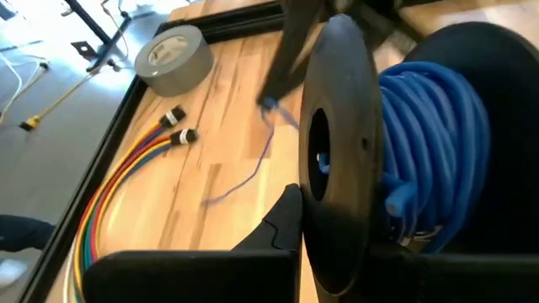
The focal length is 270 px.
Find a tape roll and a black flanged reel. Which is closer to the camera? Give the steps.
Tape roll: pixel (174, 58), depth ≈ 47.1 cm
Black flanged reel: pixel (476, 47), depth ≈ 8.0 cm
Compare the depths: 8.0 < 47.1
Answer: black flanged reel
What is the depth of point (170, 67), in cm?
45.5
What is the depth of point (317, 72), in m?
0.090
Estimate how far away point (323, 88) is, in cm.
8.3
